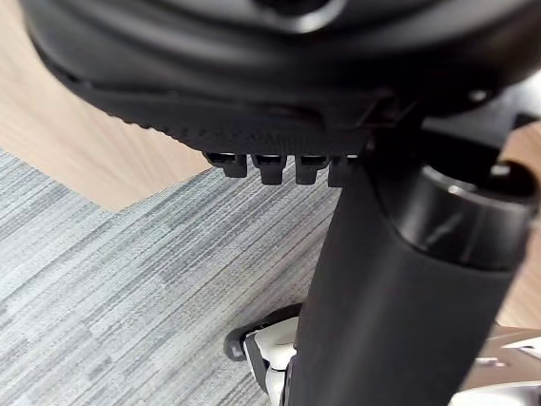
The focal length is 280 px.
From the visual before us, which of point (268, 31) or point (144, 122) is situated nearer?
point (268, 31)

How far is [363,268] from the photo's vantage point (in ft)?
0.171

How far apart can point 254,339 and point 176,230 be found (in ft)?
0.842

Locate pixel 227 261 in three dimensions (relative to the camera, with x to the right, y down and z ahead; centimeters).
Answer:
(-8.3, 11.6, 56.2)

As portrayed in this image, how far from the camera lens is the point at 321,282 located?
7.0cm

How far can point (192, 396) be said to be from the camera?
50.1cm

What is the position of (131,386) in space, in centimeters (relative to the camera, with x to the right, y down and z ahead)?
(-24.1, 32.0, 50.6)

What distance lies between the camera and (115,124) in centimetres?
36.9

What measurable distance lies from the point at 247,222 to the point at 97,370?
367 mm

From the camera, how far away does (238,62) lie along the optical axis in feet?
0.148

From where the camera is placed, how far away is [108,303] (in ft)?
1.774

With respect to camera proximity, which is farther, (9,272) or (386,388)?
(9,272)

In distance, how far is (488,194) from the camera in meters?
0.040

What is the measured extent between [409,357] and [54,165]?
446 millimetres

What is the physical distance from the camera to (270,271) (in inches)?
21.95

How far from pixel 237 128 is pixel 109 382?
614mm

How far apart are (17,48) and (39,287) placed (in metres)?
0.468

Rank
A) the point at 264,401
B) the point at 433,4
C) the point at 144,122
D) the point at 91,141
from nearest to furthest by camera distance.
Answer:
the point at 433,4, the point at 144,122, the point at 91,141, the point at 264,401

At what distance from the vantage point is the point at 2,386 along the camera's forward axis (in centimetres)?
50.5

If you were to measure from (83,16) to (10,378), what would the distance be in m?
0.712

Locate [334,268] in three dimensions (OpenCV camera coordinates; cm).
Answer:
(1.4, 1.5, 6.3)

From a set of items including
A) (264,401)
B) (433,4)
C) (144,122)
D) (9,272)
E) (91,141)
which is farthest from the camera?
(9,272)

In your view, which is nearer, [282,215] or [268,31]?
[268,31]
